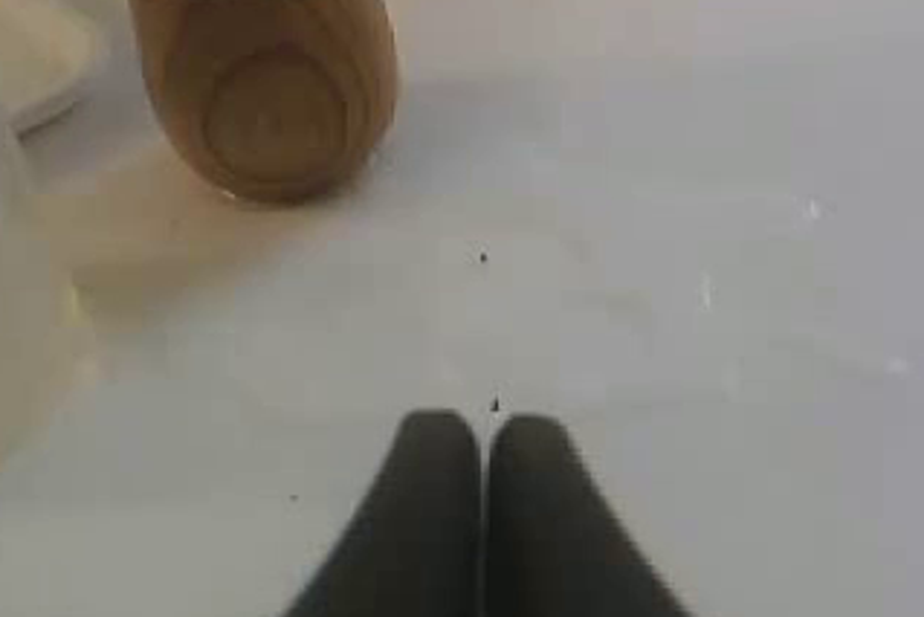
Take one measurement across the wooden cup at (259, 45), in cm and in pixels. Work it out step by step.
True size ≈ 7.7 cm
Opposite edges: (145, 81), (382, 7)
Size in the image = sqrt((382 - 145)^2 + (81 - 7)^2) = 248 px
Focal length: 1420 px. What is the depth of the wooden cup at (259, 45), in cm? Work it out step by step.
Depth = focal length * true size / size in the image = 1420 * 7.7 / 248 = 44.1 cm
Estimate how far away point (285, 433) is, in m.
0.381
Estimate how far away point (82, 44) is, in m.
0.569
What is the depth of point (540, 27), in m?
0.540
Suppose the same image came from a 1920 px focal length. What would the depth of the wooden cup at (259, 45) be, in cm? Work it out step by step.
Depth = focal length * true size / size in the image = 1920 * 7.7 / 248 = 59.6 cm
